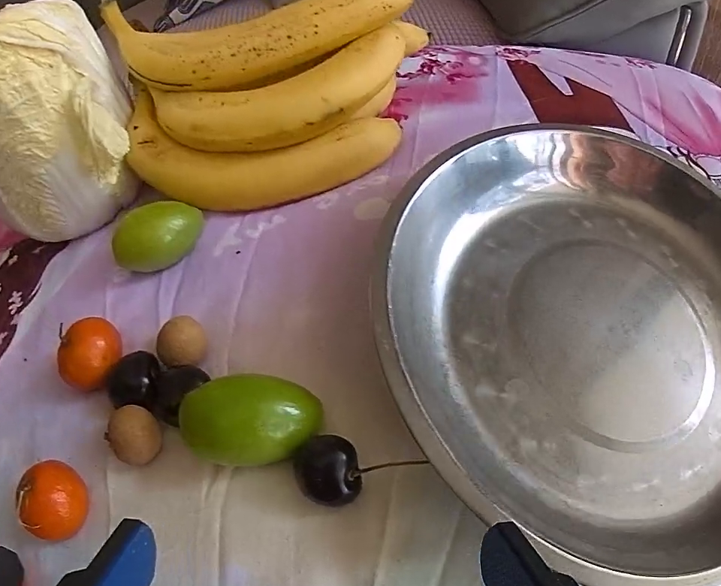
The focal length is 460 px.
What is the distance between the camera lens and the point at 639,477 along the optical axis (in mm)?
156

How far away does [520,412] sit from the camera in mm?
180

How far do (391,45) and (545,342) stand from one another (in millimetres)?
198

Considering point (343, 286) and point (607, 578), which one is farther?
point (343, 286)

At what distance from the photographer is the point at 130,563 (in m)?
0.08

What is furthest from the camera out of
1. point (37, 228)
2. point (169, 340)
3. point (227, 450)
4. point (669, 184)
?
point (37, 228)

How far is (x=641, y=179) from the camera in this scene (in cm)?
23.3

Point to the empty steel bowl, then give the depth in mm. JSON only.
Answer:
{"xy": [605, 347], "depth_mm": 194}

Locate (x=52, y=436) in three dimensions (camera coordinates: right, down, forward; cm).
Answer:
(-16.0, 6.7, 19.2)

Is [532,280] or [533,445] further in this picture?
[532,280]

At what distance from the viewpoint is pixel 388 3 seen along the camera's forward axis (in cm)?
24.0

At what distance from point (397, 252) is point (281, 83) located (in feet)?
0.43

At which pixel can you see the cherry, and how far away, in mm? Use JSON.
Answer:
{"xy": [326, 469], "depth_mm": 156}

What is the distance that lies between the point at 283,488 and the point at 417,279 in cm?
10.6

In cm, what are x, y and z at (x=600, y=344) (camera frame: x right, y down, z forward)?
(11.3, 1.9, 19.5)

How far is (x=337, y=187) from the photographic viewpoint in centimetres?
28.0

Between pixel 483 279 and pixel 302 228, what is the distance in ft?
0.33

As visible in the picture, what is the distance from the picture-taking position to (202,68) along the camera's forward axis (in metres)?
0.23

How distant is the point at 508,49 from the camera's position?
0.38 metres
